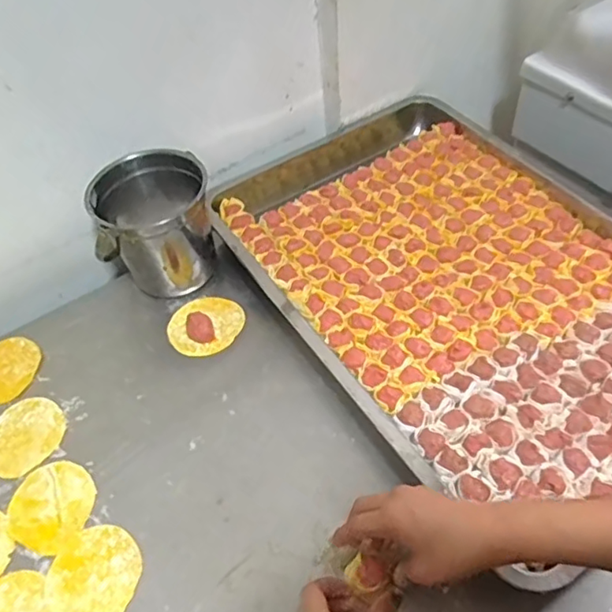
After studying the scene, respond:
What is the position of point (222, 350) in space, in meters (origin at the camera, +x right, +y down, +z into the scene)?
(-0.093, 0.050, 0.653)

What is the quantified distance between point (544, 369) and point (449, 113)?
0.409m

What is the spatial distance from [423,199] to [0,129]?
48.1cm

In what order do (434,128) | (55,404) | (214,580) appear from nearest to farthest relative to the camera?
(214,580) < (55,404) < (434,128)

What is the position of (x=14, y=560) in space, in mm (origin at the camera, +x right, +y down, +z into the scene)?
(-259, 226, 519)

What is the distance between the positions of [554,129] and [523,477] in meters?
0.540

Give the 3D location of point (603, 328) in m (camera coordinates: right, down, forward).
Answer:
(0.302, 0.023, 0.591)

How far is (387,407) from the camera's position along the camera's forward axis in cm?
55.6

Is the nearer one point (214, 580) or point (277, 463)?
point (214, 580)

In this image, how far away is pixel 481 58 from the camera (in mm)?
868

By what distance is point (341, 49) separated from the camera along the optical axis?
73.7 cm

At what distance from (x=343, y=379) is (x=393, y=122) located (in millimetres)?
470

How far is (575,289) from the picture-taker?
2.039 feet

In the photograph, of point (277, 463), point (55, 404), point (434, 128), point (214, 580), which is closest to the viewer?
point (214, 580)

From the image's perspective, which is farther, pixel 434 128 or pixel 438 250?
pixel 434 128

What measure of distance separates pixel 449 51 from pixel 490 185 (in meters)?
0.243

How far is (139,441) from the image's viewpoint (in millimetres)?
588

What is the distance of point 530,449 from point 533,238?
0.264 metres

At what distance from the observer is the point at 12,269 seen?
69.1cm

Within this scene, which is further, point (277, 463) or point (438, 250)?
point (438, 250)

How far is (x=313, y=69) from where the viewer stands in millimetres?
764

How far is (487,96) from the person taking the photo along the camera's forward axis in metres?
0.911

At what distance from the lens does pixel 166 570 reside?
50.8 cm
